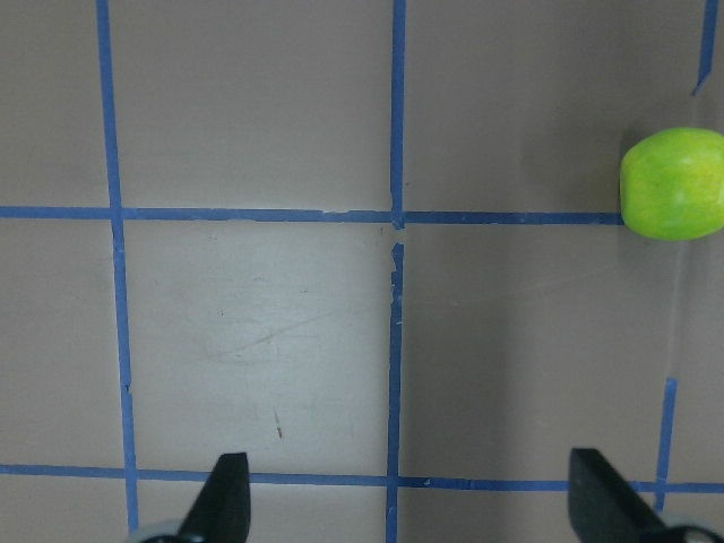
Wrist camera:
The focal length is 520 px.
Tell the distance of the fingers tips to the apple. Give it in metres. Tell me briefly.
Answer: My estimate: 0.320 metres.
